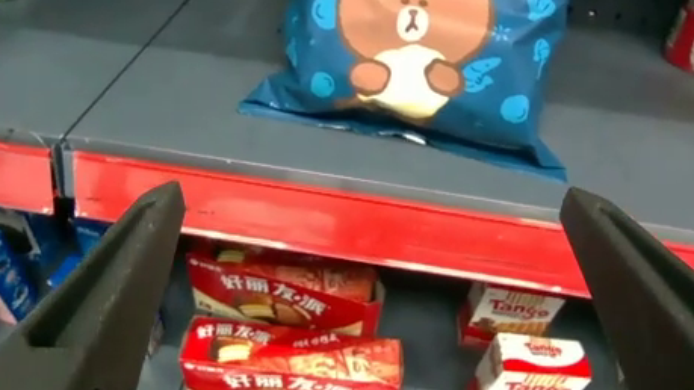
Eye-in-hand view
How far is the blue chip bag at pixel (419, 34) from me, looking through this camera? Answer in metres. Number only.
0.290

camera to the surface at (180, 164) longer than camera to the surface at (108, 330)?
Yes.

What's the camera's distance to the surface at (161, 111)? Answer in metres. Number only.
0.326

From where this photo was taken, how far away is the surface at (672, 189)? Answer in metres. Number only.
0.319

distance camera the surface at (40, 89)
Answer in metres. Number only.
0.329

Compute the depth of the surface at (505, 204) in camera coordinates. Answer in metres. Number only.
0.298

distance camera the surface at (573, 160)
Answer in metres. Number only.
0.333

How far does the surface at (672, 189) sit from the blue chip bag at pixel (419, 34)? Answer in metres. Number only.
0.189

